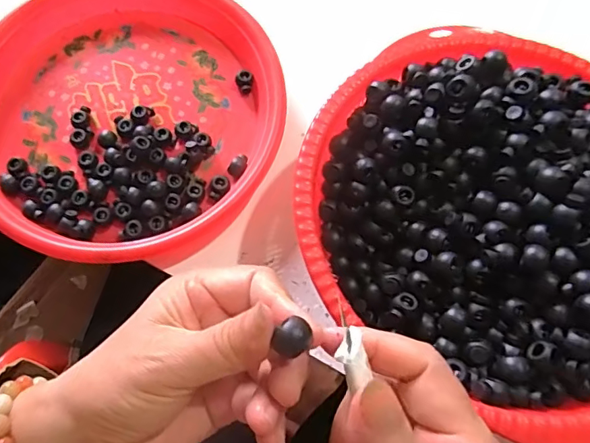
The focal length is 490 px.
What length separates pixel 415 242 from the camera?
31.7 cm

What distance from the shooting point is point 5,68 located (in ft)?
1.210

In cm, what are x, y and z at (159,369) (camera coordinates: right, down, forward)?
(-5.4, 5.8, 19.0)

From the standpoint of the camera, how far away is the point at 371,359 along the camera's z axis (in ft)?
0.656

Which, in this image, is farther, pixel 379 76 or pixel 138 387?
pixel 379 76

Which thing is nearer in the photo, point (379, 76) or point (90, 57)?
point (379, 76)

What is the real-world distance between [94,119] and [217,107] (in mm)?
101

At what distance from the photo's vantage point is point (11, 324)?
0.551 metres

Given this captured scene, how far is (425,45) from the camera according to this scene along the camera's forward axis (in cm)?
33.2

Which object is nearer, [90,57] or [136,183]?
[136,183]

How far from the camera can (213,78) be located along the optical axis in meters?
0.405

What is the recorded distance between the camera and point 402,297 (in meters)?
0.304

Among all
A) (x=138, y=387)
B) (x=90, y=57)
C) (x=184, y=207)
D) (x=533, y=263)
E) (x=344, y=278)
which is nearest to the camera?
(x=138, y=387)

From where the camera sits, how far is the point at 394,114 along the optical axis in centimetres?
31.8

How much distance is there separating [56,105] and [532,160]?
0.346 metres

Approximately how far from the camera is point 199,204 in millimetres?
365

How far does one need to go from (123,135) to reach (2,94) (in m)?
0.108

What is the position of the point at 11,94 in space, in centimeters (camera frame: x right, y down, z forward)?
(-23.2, -10.4, 36.9)

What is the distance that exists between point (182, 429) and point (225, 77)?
11.15 inches

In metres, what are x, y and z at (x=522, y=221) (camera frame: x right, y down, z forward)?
(0.126, -0.001, 0.304)

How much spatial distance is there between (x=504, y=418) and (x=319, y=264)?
0.377 ft

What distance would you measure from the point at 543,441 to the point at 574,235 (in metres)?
0.109

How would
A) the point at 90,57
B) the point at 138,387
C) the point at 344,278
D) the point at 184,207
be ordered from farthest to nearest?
1. the point at 90,57
2. the point at 184,207
3. the point at 344,278
4. the point at 138,387
